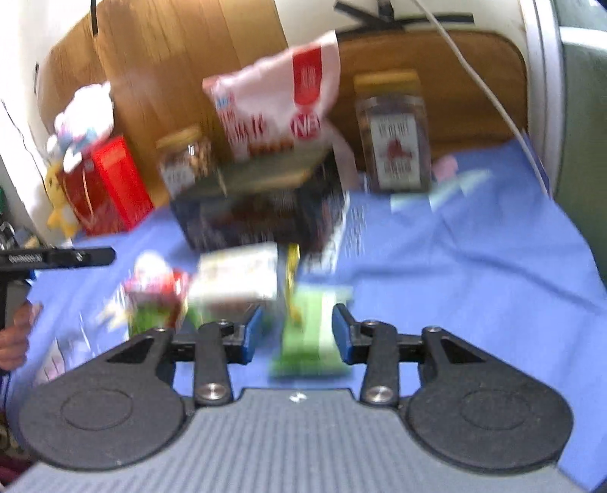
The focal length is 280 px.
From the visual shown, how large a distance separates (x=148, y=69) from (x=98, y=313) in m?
0.448

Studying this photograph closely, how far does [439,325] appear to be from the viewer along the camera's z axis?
0.624ft

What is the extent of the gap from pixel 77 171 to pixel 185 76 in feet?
0.998

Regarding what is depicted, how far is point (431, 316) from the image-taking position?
0.650 feet

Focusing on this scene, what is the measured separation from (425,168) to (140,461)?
38.1 cm

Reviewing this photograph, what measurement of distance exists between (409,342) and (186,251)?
364mm

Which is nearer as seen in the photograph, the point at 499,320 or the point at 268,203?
the point at 499,320

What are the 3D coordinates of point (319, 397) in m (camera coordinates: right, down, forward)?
(0.006, 0.035, 0.057)

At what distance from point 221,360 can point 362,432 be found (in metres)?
0.042

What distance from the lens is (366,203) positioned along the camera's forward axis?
0.353 m

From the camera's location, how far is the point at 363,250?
0.871ft

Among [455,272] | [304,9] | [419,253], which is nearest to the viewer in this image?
[455,272]

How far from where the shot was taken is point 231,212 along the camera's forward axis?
12.24 inches

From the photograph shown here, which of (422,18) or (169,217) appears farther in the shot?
(169,217)

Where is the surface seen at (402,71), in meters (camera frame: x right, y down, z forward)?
(0.153, -0.244, 0.326)

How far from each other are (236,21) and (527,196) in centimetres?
49.0

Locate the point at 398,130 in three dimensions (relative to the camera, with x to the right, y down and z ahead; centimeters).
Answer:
(12.6, -13.6, 30.7)

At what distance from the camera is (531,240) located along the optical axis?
211mm

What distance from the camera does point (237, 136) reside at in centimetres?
41.3

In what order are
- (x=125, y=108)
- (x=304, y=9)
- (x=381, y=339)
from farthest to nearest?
(x=125, y=108) > (x=304, y=9) > (x=381, y=339)

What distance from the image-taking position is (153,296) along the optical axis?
0.263m

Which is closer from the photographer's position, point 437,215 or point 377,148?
point 437,215

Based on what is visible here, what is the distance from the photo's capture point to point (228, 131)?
0.417 metres
